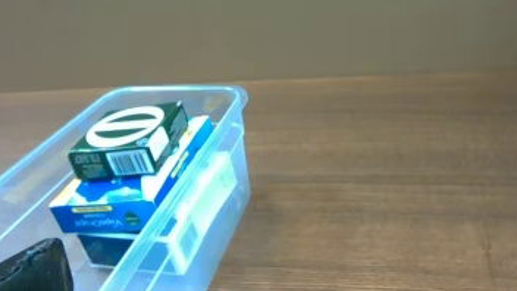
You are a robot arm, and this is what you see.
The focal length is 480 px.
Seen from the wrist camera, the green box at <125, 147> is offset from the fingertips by five inches to the left.
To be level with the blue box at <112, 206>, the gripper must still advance seven inches.
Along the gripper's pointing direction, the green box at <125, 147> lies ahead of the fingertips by eight inches.
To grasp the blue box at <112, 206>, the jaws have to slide left.
